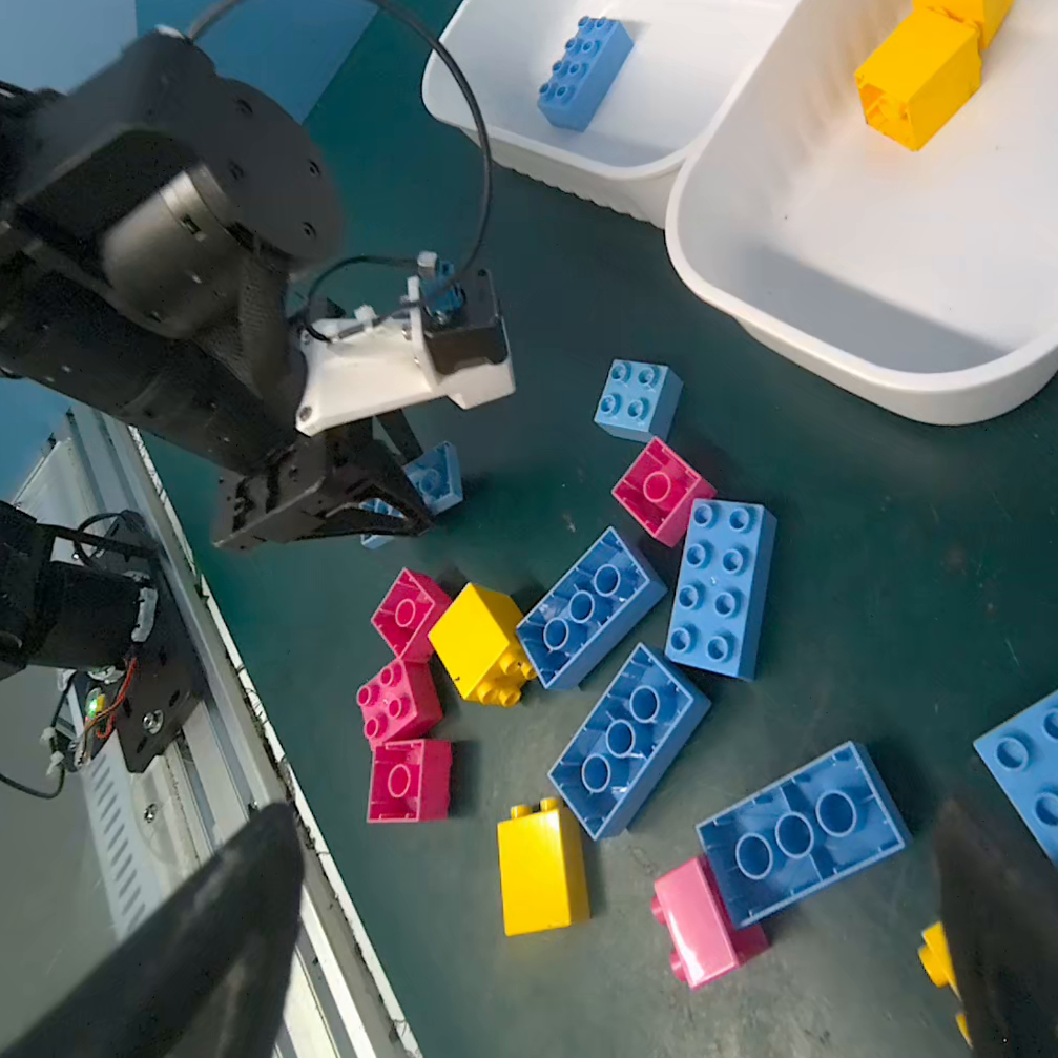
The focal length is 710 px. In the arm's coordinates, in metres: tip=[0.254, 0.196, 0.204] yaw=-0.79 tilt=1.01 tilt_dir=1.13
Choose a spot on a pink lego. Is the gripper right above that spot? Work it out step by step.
Pink lego: at (711, 948)
Going straight down, the gripper lands at: (850, 813)
Error right in the image ≈ -0.048 m
Error up in the image ≈ -0.036 m
Image right, in the arm's axes = (cos(yaw), sin(yaw)) = (cos(-0.79), sin(-0.79)) = (0.704, -0.710)
Image up, in the arm's axes = (-sin(yaw), cos(yaw)) = (0.710, 0.704)
Move = error right × image right + error up × image up = -0.048 × (0.704, -0.710) + (-0.036) × (0.710, 0.704) = (-0.059, 0.009) m
Goal = tip + move = (0.254, 0.196) + (-0.059, 0.009) = (0.195, 0.205) m
Length of the move = √((-0.059)² + 0.009²) = 0.060 m
Lined up (within 0.02 m)? 0.060 ≥ 0.02, so no
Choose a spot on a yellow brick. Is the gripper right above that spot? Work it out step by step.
Yellow brick: at (543, 883)
Going straight down, the gripper lands at: (850, 813)
Error right in the image ≈ -0.124 m
Error up in the image ≈ -0.023 m
Image right, in the arm's axes = (cos(yaw), sin(yaw)) = (cos(-0.79), sin(-0.79)) = (0.704, -0.710)
Image up, in the arm's axes = (-sin(yaw), cos(yaw)) = (0.710, 0.704)
Move = error right × image right + error up × image up = -0.124 × (0.704, -0.710) + (-0.023) × (0.710, 0.704) = (-0.104, 0.072) m
Goal = tip + move = (0.254, 0.196) + (-0.104, 0.072) = (0.150, 0.268) m
Length of the move = √((-0.104)² + 0.072²) = 0.126 m
Lined up (within 0.02 m)? 0.126 ≥ 0.02, so no
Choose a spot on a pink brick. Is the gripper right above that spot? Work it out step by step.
Pink brick: at (396, 703)
Going straight down, the gripper lands at: (850, 813)
Error right in the image ≈ -0.208 m
Error up in the image ≈ 0.046 m
Image right, in the arm's axes = (cos(yaw), sin(yaw)) = (cos(-0.79), sin(-0.79)) = (0.704, -0.710)
Image up, in the arm's axes = (-sin(yaw), cos(yaw)) = (0.710, 0.704)
Move = error right × image right + error up × image up = -0.208 × (0.704, -0.710) + 0.046 × (0.710, 0.704) = (-0.114, 0.180) m
Goal = tip + move = (0.254, 0.196) + (-0.114, 0.180) = (0.140, 0.376) m
Length of the move = √((-0.114)² + 0.180²) = 0.213 m
Lined up (within 0.02 m)? 0.213 ≥ 0.02, so no
